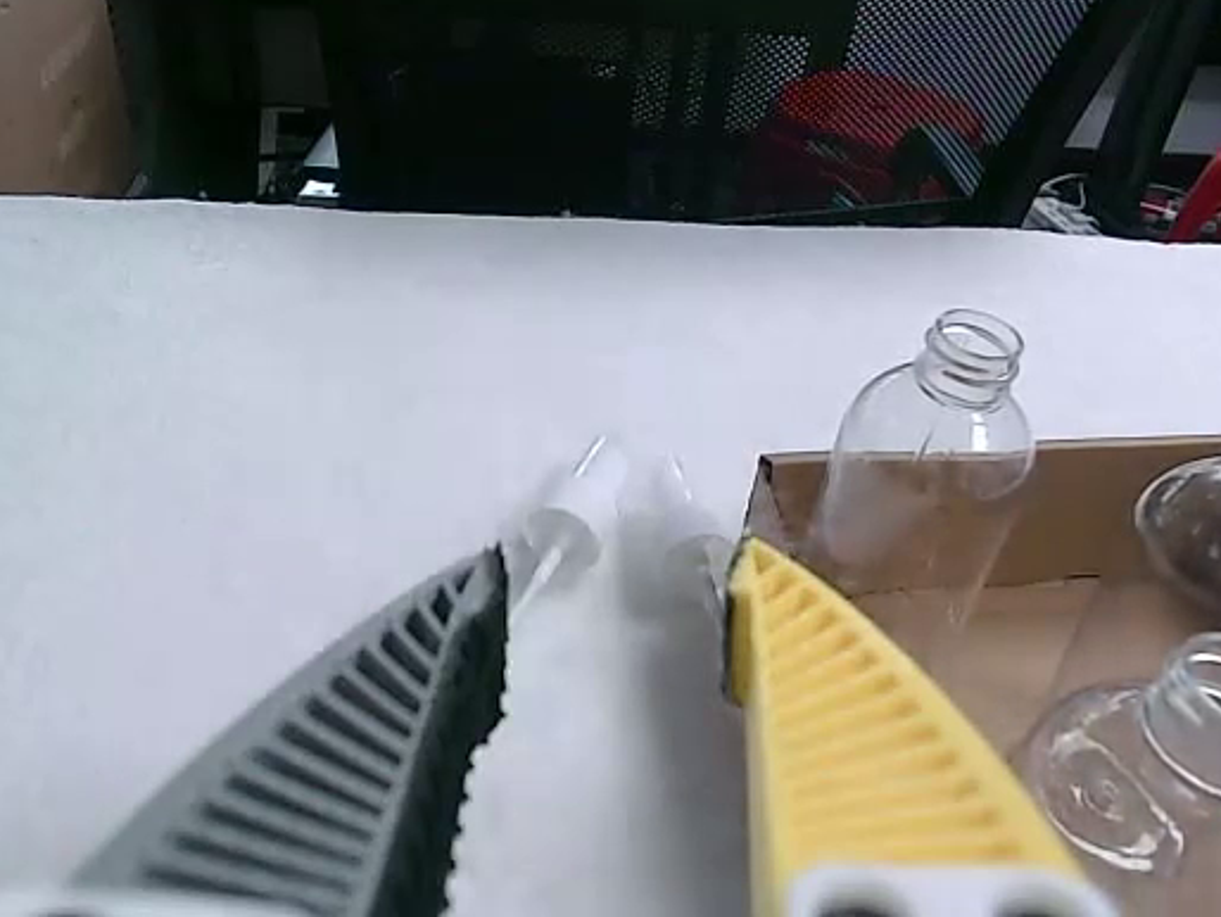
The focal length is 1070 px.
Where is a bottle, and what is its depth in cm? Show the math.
Position in the image: (930, 466)
Opposite edges: (839, 432), (1012, 516)
Span in pixels = sqrt((1012 - 839)^2 + (516 - 432)^2) = 192 px
Real span ≈ 4.4 cm
Distance from the camera = focal length * real span / span in pixels = 1070 * 4.4 / 192 = 24.5 cm
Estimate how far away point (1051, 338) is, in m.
0.463
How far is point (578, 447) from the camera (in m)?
0.378
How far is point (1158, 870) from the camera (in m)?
0.239
